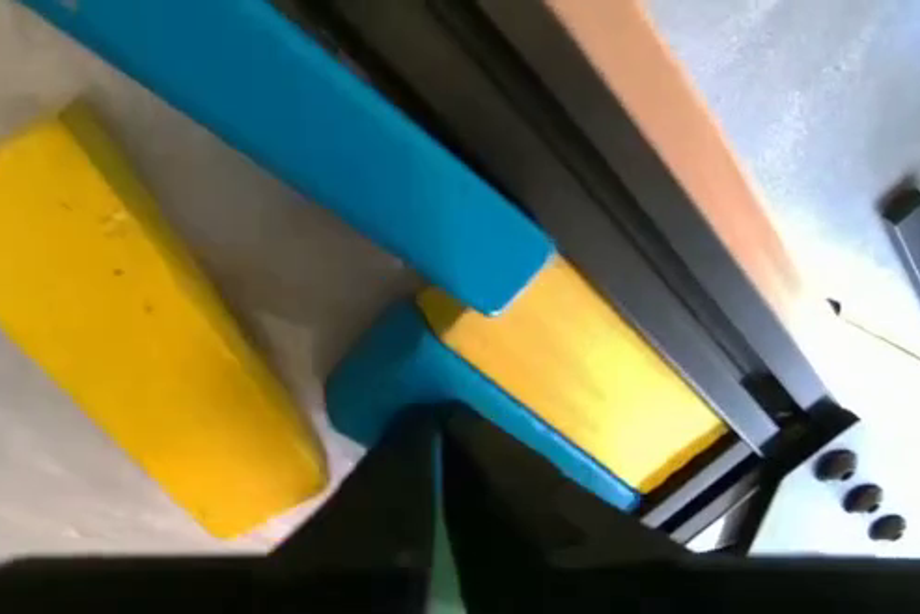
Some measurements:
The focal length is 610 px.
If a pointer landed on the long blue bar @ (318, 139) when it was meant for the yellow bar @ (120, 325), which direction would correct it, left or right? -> Left
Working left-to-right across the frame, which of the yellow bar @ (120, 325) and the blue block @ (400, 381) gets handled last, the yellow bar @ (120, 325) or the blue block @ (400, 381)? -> The blue block
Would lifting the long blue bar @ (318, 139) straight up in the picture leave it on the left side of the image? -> Yes
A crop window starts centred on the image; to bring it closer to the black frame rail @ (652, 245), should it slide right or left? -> Right
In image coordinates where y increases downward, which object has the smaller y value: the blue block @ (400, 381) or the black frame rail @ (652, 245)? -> The black frame rail
